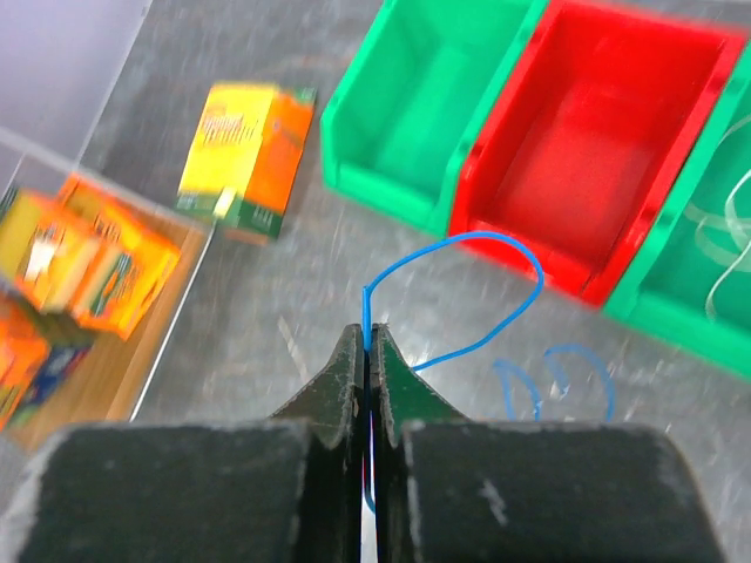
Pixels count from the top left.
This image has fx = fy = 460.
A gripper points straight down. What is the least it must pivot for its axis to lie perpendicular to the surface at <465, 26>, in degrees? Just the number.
90
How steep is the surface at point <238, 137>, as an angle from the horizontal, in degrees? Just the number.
2
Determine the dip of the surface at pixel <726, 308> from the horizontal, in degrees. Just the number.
1
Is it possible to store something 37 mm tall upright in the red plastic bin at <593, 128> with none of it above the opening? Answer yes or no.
Yes.
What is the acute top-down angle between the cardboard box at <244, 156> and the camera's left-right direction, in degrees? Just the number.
75
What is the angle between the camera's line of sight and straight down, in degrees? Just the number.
22
